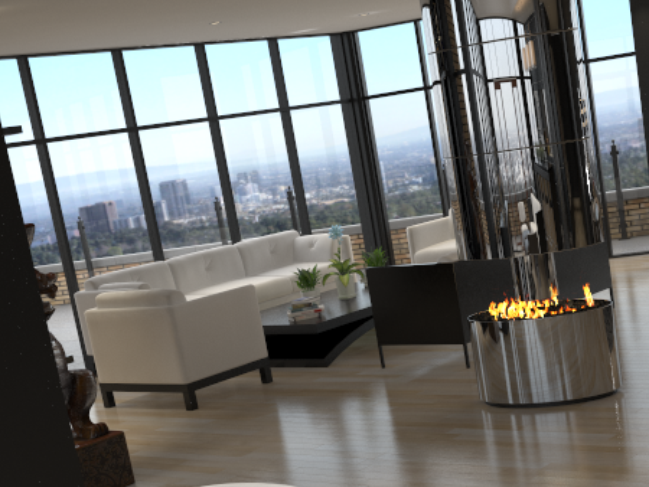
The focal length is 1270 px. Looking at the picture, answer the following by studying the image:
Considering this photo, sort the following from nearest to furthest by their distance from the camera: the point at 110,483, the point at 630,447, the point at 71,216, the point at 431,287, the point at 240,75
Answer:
the point at 630,447 → the point at 110,483 → the point at 431,287 → the point at 71,216 → the point at 240,75

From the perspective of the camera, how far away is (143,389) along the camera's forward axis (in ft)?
30.5

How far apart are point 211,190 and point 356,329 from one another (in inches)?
122

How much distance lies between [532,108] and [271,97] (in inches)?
254

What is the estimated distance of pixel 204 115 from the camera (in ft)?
41.3

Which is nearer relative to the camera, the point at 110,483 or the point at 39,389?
the point at 39,389

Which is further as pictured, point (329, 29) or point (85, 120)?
point (329, 29)

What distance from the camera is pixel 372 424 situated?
7.61 metres

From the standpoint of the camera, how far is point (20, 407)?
617 centimetres

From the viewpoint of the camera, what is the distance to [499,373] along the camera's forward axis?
739cm

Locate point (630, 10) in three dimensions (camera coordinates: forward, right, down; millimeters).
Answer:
(11726, 2785, -2102)

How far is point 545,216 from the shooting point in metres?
7.12

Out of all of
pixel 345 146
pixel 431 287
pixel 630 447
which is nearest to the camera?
pixel 630 447

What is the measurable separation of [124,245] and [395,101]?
373cm

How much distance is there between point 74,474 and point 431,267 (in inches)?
132

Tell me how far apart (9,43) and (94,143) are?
5.50 feet

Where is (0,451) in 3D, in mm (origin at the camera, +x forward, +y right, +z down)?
(6065, -1515, 982)

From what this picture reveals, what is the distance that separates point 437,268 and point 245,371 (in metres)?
1.65

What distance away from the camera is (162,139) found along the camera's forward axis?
480 inches

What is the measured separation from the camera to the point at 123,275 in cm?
1132

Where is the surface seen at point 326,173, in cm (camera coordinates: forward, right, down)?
(1376, 3, -72)

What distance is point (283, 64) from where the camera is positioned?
13.4 metres
